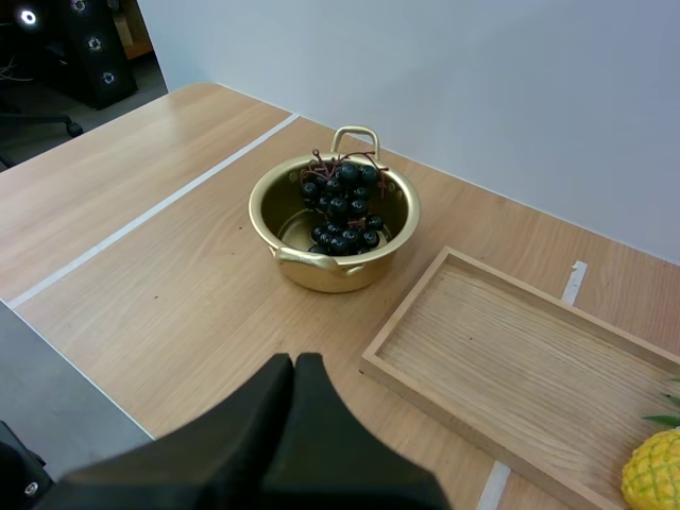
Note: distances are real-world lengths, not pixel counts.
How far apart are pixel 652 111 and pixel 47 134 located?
2.463m

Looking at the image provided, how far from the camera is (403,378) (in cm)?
33.1

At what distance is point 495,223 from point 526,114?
126 mm

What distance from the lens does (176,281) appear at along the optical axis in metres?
0.423

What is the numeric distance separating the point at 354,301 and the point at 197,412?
0.567ft

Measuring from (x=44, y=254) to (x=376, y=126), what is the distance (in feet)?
1.429

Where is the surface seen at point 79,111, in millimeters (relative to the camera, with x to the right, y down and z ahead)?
(-1425, -802, 2206)

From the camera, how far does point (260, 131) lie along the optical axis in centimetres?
61.8

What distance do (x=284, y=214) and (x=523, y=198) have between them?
0.975 ft

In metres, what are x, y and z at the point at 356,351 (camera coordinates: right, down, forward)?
(0.013, 0.083, 0.374)

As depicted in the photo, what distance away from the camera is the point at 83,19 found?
195.0cm

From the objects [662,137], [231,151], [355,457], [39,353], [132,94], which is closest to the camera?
[355,457]

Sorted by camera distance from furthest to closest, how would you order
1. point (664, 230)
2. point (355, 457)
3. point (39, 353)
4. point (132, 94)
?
1. point (132, 94)
2. point (39, 353)
3. point (664, 230)
4. point (355, 457)

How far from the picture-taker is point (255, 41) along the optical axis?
61.2cm

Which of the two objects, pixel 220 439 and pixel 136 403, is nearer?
pixel 220 439

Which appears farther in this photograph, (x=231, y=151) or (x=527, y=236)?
(x=231, y=151)

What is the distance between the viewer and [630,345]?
362mm

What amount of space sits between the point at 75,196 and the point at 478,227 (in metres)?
0.497

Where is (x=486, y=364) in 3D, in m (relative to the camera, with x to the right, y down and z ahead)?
(0.125, 0.092, 0.357)

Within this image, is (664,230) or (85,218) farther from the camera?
(85,218)

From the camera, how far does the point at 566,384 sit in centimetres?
34.6

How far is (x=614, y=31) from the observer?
35.9 centimetres

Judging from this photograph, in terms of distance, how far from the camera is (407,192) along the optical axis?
1.357 feet
